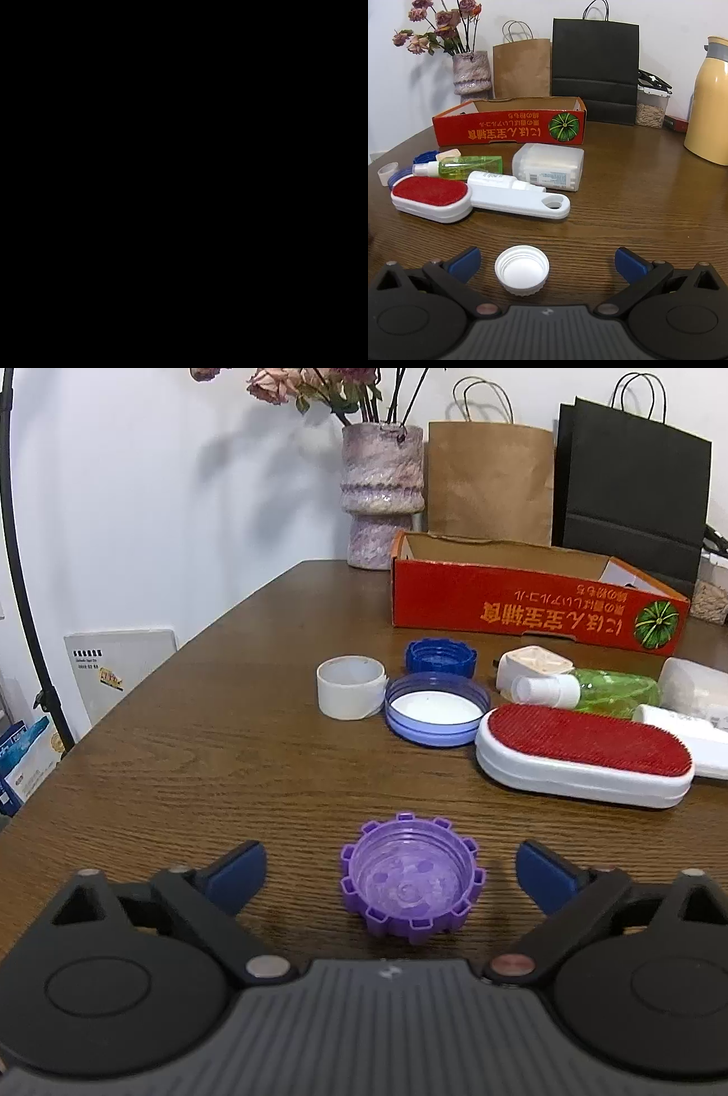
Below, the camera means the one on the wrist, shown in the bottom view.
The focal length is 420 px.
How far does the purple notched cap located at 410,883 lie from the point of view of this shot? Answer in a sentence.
The purple notched cap located at 410,883 lies at roughly 14.6 cm from the camera.
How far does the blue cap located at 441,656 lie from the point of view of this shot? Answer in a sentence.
The blue cap located at 441,656 lies at roughly 30.9 cm from the camera.
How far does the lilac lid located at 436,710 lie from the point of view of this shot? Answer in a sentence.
The lilac lid located at 436,710 lies at roughly 25.4 cm from the camera.
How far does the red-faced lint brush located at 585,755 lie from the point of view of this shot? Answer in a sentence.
The red-faced lint brush located at 585,755 lies at roughly 18.8 cm from the camera.
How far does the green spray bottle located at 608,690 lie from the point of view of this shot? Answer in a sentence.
The green spray bottle located at 608,690 lies at roughly 23.3 cm from the camera.
